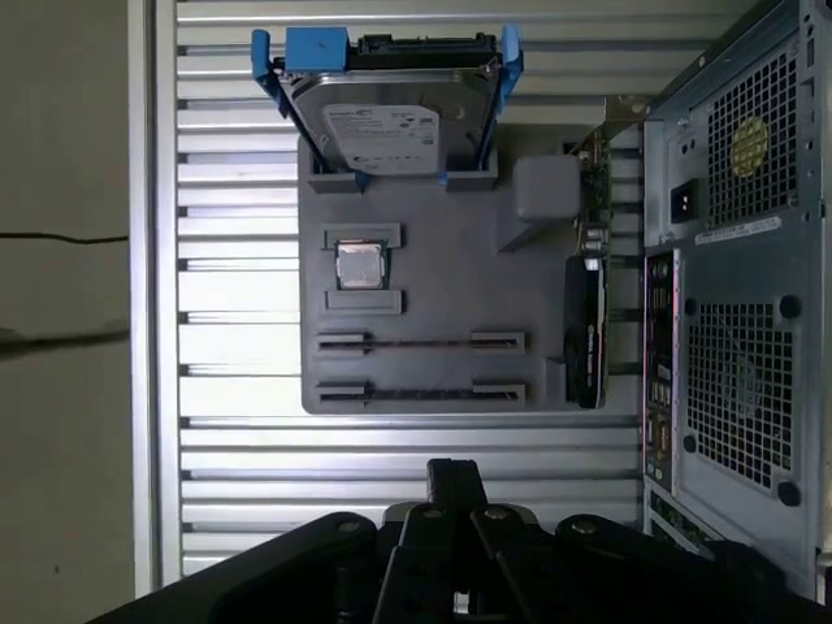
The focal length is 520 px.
Q: Suppose a light puff of air blows the grey fixture slightly toward the camera's left. Do the grey fixture and the green expansion card at (585, 326) end up further apart or closer together?
A: further apart
Q: Placing cropped thumbnails of the green expansion card at (585, 326) and the ram side by side in their original left-to-right order, which would be at the left end, the ram or the green expansion card at (585, 326)?
A: the ram
